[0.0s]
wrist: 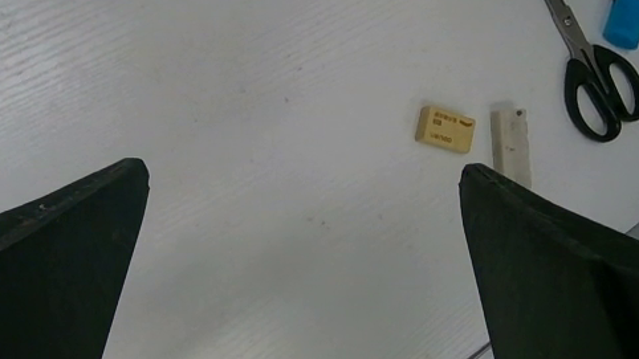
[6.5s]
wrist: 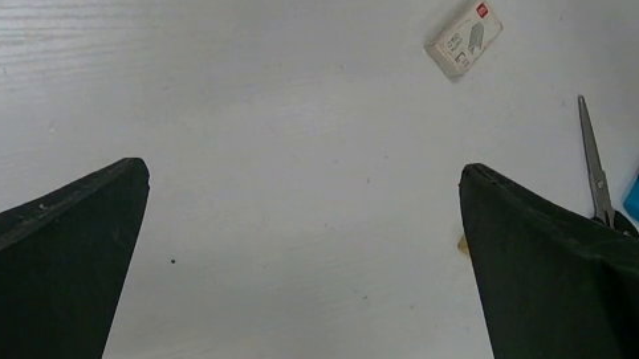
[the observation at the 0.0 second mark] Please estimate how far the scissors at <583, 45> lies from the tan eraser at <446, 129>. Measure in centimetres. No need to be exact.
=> 13 centimeters or so.
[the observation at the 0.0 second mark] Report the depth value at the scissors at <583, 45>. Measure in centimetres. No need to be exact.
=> 36 centimeters, roughly.
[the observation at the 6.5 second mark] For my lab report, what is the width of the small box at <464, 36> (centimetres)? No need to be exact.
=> Best guess: 3 centimeters.
